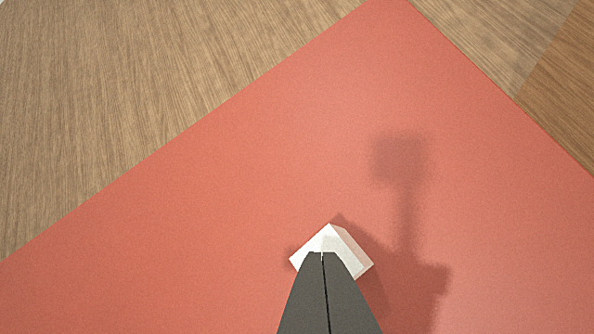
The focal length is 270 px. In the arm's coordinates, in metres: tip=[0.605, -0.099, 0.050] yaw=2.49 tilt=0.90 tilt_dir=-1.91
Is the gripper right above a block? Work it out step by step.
Block: at (337, 245)
Spot straight below the gripper: (336, 255)
Error right in the picture ≈ 0.001 m
Error up in the picture ≈ 0.006 m
Picture right, in the arm's axes = (cos(yaw), sin(yaw)) = (cos(2.49), sin(2.49)) = (-0.795, 0.606)
Picture up, in the arm's axes = (-sin(yaw), cos(yaw)) = (-0.606, -0.795)
Move = error right × picture right + error up × picture up = 0.001 × (-0.795, 0.606) + 0.006 × (-0.606, -0.795) = (-0.004, -0.004) m
New position = tip + move = (0.605, -0.099) + (-0.004, -0.004) = (0.601, -0.103) m
Length of the move = √((-0.004)² + (-0.004)²) = 0.006 m
Lined up (within 0.02 m)? 0.006 < 0.02, so yes
